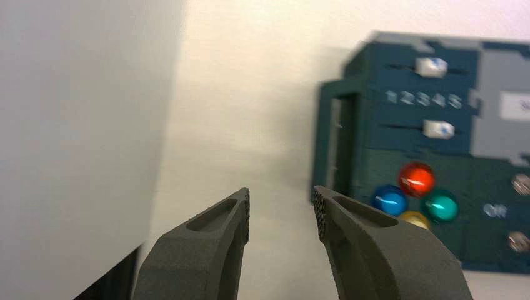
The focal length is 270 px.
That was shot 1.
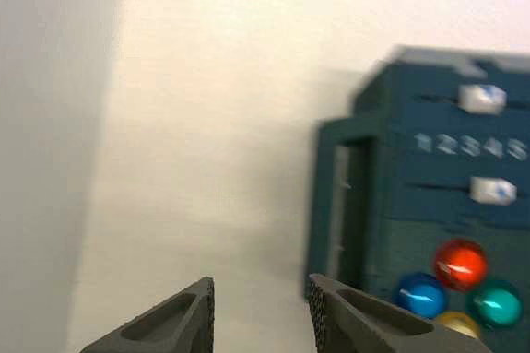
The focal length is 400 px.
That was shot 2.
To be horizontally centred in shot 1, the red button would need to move left.
